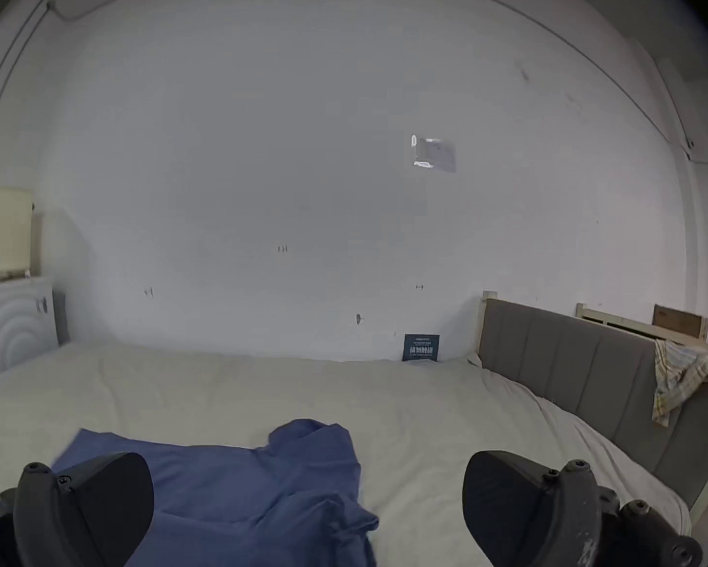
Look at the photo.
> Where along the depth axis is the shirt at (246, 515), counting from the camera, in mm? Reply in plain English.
The estimated depth of the shirt at (246, 515) from the camera is 297 millimeters.
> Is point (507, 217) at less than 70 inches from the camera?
yes
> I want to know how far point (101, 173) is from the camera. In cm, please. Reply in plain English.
The distance from the camera to point (101, 173) is 95.1 centimeters.
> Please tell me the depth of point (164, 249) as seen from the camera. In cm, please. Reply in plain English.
From where the picture was taken, point (164, 249) is about 104.2 centimeters away.
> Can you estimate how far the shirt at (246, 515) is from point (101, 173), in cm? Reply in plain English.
A straight line from point (101, 173) to the shirt at (246, 515) would be 161.1 centimeters long.
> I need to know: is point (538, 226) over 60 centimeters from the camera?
yes
